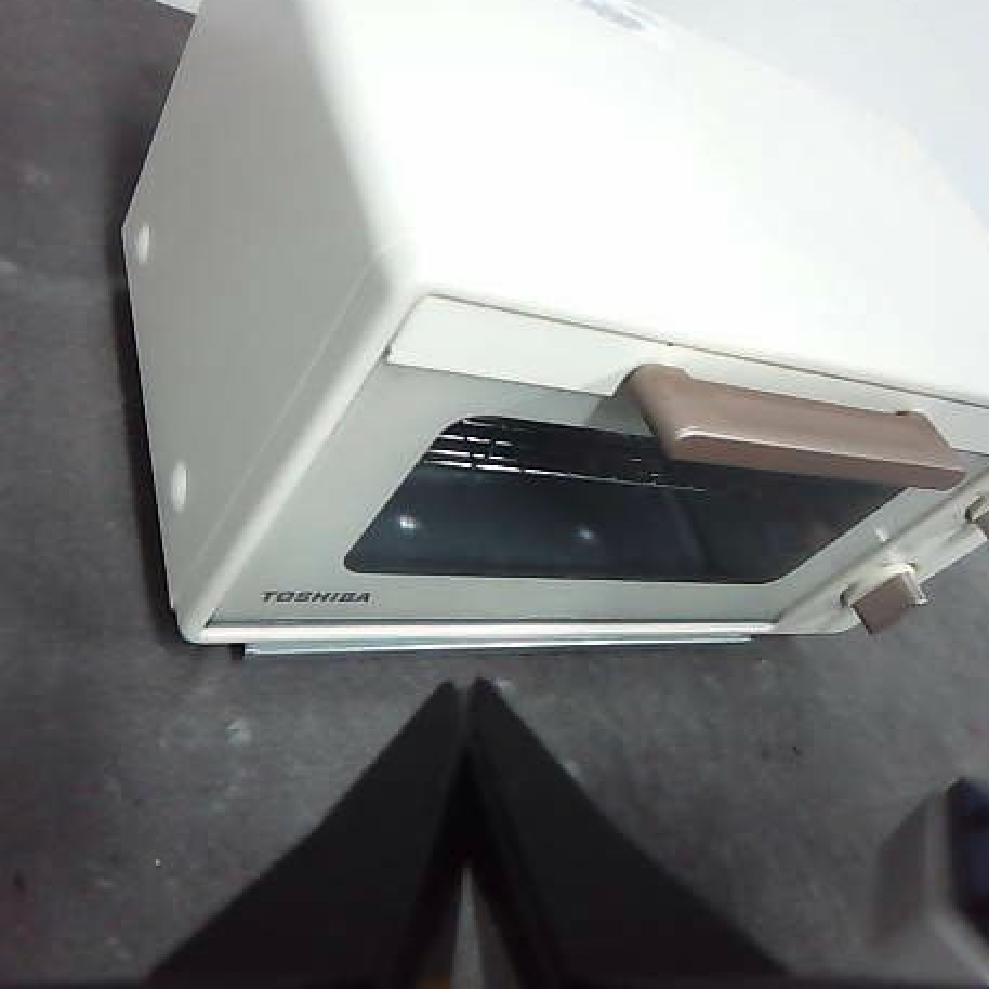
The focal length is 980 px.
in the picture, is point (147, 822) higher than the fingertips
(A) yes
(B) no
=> B
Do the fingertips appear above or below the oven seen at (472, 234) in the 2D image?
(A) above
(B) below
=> B
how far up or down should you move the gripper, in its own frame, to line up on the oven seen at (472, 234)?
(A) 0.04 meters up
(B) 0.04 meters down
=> A
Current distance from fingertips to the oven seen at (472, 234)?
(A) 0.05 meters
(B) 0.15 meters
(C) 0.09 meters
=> B
